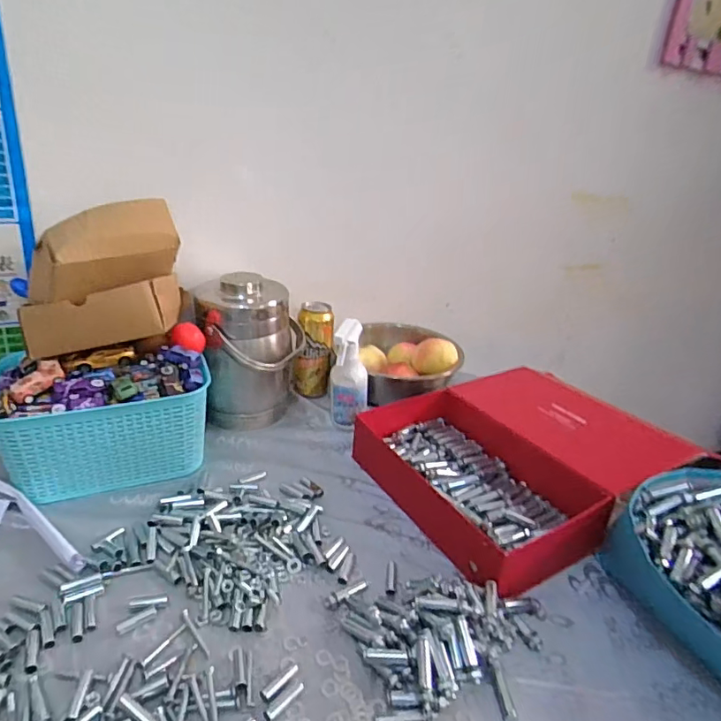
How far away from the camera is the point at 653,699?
1.661 feet

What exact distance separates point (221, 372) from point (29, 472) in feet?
0.959

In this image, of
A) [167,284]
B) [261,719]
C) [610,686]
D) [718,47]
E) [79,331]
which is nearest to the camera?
[261,719]

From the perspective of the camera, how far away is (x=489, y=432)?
2.594 ft

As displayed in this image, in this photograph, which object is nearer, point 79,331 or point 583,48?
point 79,331

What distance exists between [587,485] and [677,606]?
16.7cm

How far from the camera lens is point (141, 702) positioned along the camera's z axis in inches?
17.36

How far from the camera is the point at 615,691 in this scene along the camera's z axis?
0.509 metres

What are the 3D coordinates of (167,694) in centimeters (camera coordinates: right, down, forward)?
(-17.1, 29.3, 45.0)

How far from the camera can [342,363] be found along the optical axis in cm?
78.3

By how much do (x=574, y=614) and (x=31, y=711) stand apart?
0.532 meters

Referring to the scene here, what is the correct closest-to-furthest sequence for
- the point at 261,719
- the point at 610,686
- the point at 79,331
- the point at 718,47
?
1. the point at 261,719
2. the point at 610,686
3. the point at 79,331
4. the point at 718,47

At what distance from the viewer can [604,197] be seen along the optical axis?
1.337m

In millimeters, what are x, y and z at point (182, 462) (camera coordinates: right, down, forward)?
(-252, 143, 711)

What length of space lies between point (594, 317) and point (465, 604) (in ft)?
3.706

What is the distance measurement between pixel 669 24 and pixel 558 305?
0.675 meters

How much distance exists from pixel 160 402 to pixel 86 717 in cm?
33.5

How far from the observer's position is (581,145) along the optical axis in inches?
52.49

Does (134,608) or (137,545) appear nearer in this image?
(134,608)

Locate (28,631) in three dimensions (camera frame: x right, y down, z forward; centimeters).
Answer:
(-32.5, 26.4, 48.9)

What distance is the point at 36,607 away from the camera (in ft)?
1.683

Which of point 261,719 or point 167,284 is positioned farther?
point 167,284

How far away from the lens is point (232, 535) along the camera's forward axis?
601mm
